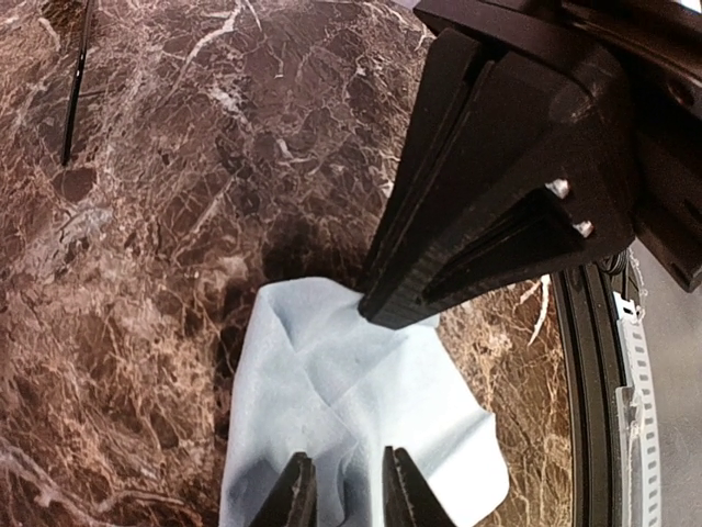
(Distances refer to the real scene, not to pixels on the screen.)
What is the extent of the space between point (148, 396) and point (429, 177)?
0.097 meters

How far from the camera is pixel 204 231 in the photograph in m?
0.126

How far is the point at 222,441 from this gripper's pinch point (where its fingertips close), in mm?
39

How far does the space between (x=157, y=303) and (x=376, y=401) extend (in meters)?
0.078

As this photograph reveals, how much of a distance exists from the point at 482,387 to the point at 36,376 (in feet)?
0.537

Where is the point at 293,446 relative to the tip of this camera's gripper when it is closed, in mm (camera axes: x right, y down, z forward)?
(-17, 0, 10)

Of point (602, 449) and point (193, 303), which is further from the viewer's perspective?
point (602, 449)

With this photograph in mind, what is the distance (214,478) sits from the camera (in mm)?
93

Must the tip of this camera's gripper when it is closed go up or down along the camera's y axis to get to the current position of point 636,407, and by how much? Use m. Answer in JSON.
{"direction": "down", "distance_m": 0.041}

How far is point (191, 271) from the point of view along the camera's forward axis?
0.118 meters

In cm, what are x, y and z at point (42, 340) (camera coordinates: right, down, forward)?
(-9.0, 2.3, 8.7)

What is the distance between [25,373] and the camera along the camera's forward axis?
0.081 meters

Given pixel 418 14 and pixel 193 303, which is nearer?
pixel 418 14

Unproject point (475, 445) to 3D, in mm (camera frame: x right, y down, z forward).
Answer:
(51, 69, 127)

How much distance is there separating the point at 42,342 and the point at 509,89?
136mm

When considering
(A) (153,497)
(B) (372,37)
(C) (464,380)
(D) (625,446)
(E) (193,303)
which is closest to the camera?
(A) (153,497)

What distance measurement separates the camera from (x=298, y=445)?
0.340ft

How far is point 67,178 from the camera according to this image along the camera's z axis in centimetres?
11.0

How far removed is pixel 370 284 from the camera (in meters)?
0.103

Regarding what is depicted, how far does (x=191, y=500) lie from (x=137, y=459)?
0.019 meters

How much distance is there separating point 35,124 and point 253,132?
0.319 ft

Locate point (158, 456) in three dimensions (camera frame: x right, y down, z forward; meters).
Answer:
(-0.053, 0.055, 0.090)

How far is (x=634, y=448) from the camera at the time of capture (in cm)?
17.2

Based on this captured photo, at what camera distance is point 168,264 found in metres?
0.115

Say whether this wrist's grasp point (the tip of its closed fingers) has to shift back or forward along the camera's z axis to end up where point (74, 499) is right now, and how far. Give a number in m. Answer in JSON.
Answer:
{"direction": "back", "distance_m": 0.020}

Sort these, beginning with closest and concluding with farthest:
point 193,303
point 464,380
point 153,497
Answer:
point 153,497 < point 193,303 < point 464,380
